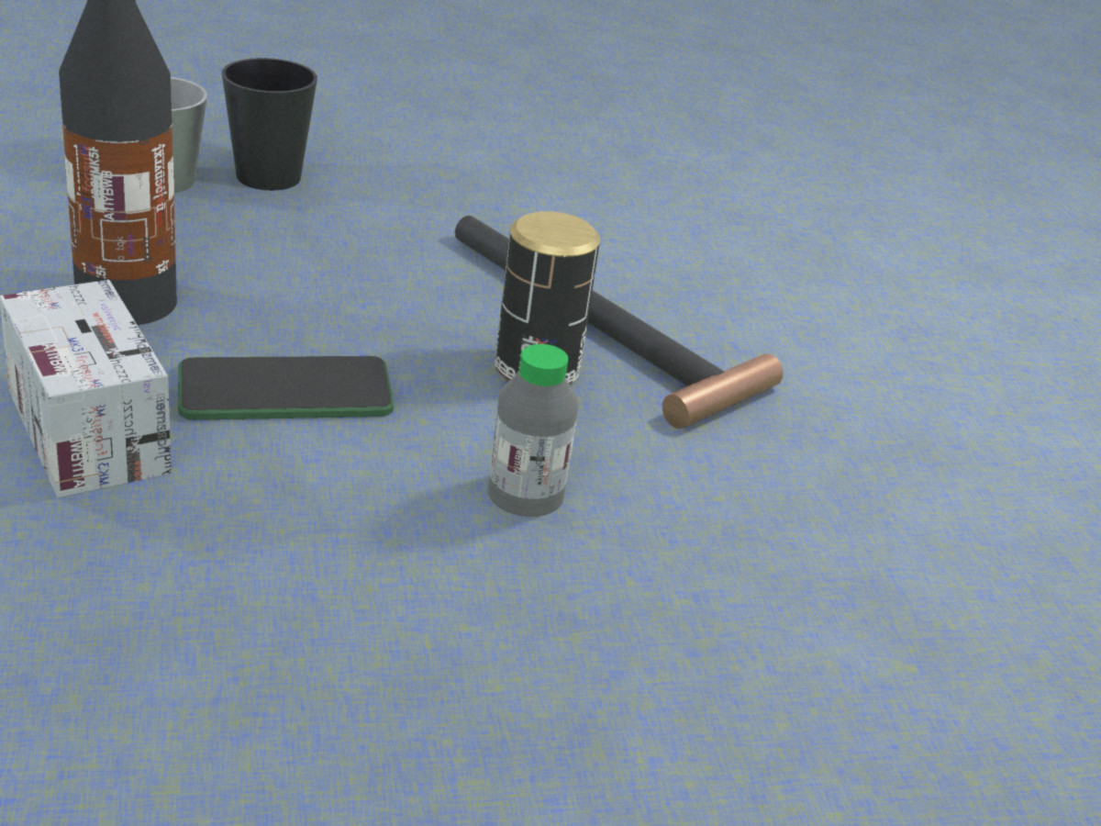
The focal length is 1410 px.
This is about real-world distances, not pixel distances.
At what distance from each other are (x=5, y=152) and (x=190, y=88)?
0.19 meters

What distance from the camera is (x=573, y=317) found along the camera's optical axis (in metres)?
1.03

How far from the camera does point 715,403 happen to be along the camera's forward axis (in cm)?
104.8

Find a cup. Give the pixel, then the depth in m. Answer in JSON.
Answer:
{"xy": [269, 119], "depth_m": 1.246}

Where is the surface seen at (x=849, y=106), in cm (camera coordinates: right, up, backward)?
(35.5, 36.5, -167.1)

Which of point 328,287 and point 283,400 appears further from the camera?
point 328,287

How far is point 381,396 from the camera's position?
1.02 metres

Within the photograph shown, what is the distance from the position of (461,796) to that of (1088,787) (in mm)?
354

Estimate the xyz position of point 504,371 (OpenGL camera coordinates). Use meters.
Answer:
(-0.035, 0.032, -1.064)

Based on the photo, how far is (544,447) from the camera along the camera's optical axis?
904mm

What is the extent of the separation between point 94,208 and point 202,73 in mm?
540

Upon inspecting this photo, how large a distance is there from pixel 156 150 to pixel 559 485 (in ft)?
1.25

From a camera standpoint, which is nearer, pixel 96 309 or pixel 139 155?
pixel 96 309

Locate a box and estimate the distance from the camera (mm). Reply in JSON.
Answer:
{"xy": [86, 386], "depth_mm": 861}

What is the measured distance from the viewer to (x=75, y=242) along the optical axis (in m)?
1.04

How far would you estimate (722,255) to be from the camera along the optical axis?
129.6 centimetres

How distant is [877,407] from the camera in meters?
1.10

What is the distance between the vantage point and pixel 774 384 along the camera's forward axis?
1097 millimetres

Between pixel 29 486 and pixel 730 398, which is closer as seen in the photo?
pixel 29 486
